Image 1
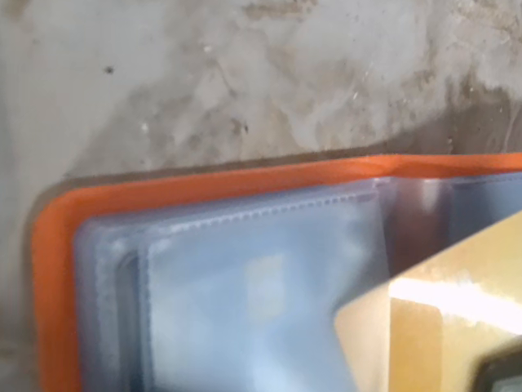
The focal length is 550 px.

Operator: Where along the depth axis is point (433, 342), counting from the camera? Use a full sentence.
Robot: Point (433, 342) has a depth from the camera of 12.0 centimeters.
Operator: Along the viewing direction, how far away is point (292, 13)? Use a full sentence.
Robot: The z-distance from the camera to point (292, 13) is 10.7 centimeters.
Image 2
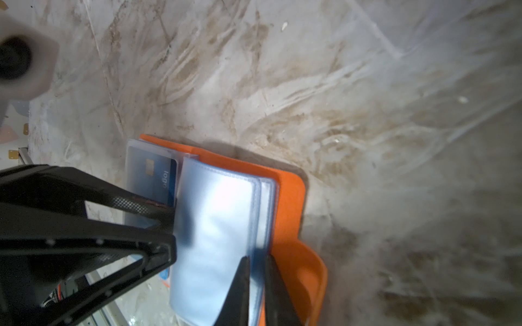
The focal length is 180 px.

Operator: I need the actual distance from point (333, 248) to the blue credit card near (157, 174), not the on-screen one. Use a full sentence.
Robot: In the real scene, point (333, 248) and the blue credit card near (157, 174) are separated by 11.7 centimeters, point to point.
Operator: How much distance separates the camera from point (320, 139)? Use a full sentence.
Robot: Along the camera's viewing axis, point (320, 139) is 8.4 centimeters out.
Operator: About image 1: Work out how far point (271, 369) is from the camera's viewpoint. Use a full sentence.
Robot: The depth of point (271, 369) is 10.5 centimeters.
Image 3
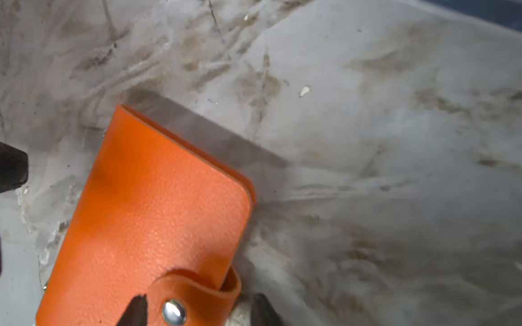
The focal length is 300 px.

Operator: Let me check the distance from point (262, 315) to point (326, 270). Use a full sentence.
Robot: Going straight from point (262, 315) to point (326, 270) covers 3.6 centimeters.
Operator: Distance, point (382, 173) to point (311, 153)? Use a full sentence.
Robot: Going straight from point (382, 173) to point (311, 153) covers 2.3 centimeters.
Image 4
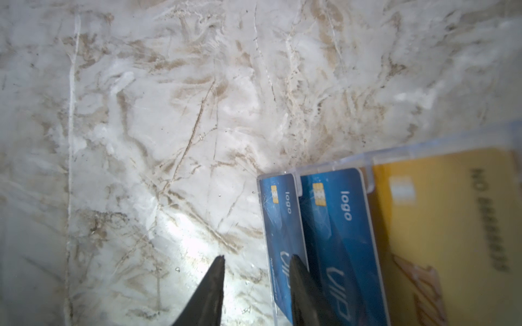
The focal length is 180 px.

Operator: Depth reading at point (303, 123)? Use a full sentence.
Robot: The camera sees point (303, 123) at a depth of 14.7 centimeters.
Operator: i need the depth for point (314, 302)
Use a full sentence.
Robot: Point (314, 302) has a depth from the camera of 6.4 centimeters.
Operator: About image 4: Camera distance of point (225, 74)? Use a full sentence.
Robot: Along the camera's viewing axis, point (225, 74) is 16.3 centimeters out.
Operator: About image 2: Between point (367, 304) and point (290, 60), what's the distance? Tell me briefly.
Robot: Straight-line distance, point (367, 304) to point (290, 60): 10.7 centimeters.
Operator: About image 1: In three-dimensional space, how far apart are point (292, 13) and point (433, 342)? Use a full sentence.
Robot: A straight line from point (292, 13) to point (433, 342) would be 7.2 centimeters long.
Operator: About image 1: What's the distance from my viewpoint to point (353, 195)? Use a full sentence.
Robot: Looking through the camera, point (353, 195) is about 11.3 centimeters away.
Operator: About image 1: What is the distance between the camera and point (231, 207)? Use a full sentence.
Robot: The camera sees point (231, 207) at a depth of 9.7 centimeters.
